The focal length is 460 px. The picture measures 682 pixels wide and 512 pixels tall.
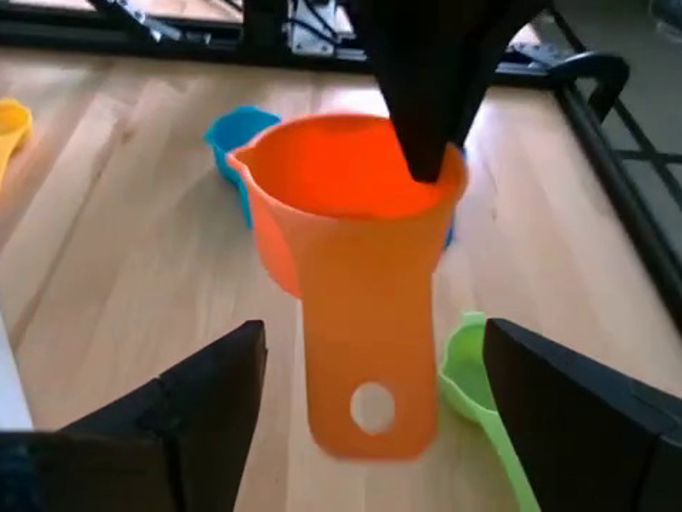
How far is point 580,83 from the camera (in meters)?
0.57

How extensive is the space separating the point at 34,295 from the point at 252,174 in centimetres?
26.5

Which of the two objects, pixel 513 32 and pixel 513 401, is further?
pixel 513 32

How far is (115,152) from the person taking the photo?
1.419ft

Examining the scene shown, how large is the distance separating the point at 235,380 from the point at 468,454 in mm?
251

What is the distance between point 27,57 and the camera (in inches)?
20.53

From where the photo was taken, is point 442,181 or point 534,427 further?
point 442,181

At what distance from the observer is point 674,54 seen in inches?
104.40

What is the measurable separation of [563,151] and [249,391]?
51.0 centimetres

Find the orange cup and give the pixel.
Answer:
(355, 214)

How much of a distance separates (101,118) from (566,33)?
9.785 ft

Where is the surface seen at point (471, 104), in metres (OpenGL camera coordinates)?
(0.047, 0.054, -0.167)

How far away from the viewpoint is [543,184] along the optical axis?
1.530ft

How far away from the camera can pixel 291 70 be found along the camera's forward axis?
0.56m

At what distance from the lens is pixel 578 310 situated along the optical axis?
0.37m

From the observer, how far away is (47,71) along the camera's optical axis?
0.51 m

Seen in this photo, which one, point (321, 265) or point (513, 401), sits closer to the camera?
point (513, 401)

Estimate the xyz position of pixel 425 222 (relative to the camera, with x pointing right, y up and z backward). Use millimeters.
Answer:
(23, 9, -128)
